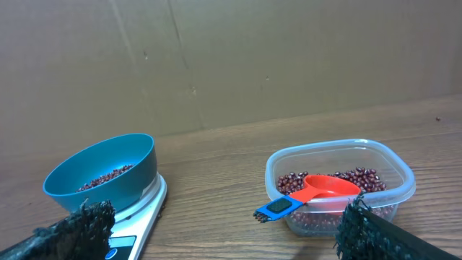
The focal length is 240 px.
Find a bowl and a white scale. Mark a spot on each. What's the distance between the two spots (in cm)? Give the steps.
Bowl: pixel (127, 149), depth ≈ 44.5 cm
White scale: pixel (135, 219), depth ≈ 34.8 cm
Offset across the image ≈ 11.1 cm
Depth offset = 44.5 − 34.8 = 9.7 cm
Total distance = √(offset across the image² + depth offset²) = √(11.1² + 9.7²) = 14.7 cm
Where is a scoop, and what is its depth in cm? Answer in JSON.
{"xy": [323, 186], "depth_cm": 28.1}
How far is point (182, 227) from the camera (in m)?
0.35
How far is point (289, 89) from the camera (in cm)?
58.7
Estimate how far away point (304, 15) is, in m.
0.51
